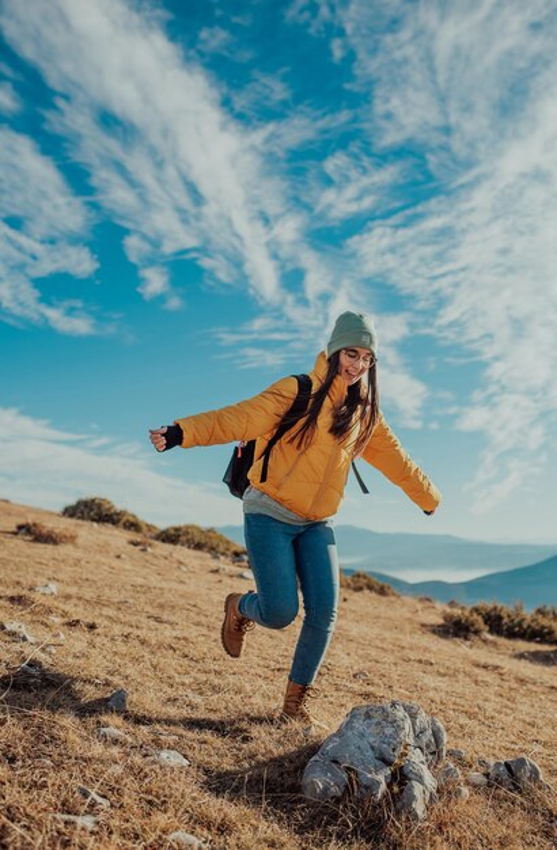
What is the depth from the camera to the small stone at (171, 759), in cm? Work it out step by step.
Edge pixels: (149, 754), (189, 762)
True size parallel to the image plane: about 21.8 cm
Apparent size = sqrt((189 - 149)^2 + (762 - 754)^2) = 41 px
Focal length: about 630 px
Distance from the camera = focal length * true size / apparent size = 630 * 21.8 / 41 = 335.0 cm
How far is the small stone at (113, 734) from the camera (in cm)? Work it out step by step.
Edge pixels: (96, 732), (128, 738)
True size parallel to the image plane: about 18.5 cm
Apparent size = sqrt((128 - 96)^2 + (738 - 732)^2) = 33 px
Distance from the camera = focal length * true size / apparent size = 630 * 18.5 / 33 = 353.2 cm
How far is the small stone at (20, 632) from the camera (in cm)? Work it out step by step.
Edge pixels: (4, 622), (34, 643)
True size parallel to the image plane: about 30.9 cm
Apparent size = sqrt((34 - 4)^2 + (643 - 622)^2) = 37 px
Distance from the camera = focal length * true size / apparent size = 630 * 30.9 / 37 = 526.1 cm
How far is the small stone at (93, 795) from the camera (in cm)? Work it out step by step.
Edge pixels: (77, 789), (110, 806)
True size parallel to the image plane: about 16.4 cm
Apparent size = sqrt((110 - 77)^2 + (806 - 789)^2) = 37 px
Distance from the camera = focal length * true size / apparent size = 630 * 16.4 / 37 = 279.2 cm
